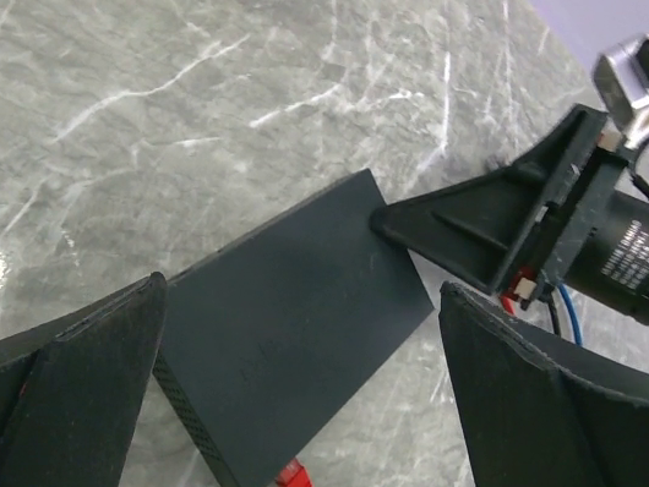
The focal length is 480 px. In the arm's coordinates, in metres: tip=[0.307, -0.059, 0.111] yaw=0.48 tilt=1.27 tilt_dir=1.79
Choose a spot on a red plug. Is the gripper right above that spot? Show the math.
Red plug: pixel (293, 481)
Going straight down, the gripper lands at: (197, 312)
Gap right in the picture ≈ 0.061 m
Gap up in the picture ≈ -0.075 m
Picture right, in the arm's axes = (cos(yaw), sin(yaw)) = (cos(0.48), sin(0.48)) = (0.887, 0.462)
Picture up, in the arm's axes = (-sin(yaw), cos(yaw)) = (-0.462, 0.887)
Move = gap right × picture right + gap up × picture up = 0.061 × (0.887, 0.462) + (-0.075) × (-0.462, 0.887) = (0.089, -0.038) m
Target = tip + move = (0.307, -0.059) + (0.089, -0.038) = (0.396, -0.097) m
Distance to move = √(0.089² + (-0.038)²) = 0.097 m
Lined up (within 0.02 m)? 0.097 ≥ 0.02, so no
